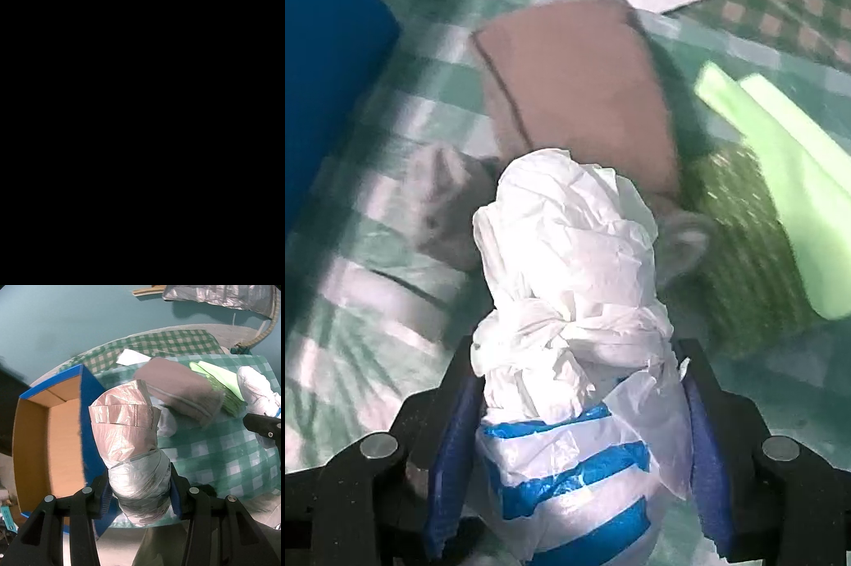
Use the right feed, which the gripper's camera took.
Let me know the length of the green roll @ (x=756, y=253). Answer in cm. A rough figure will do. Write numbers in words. ten centimetres
